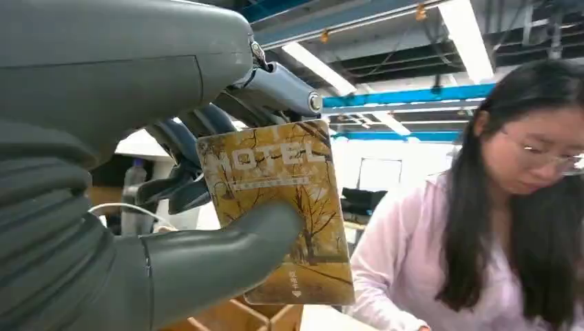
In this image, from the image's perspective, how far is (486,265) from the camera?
0.61 meters

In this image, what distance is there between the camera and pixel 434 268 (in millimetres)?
659
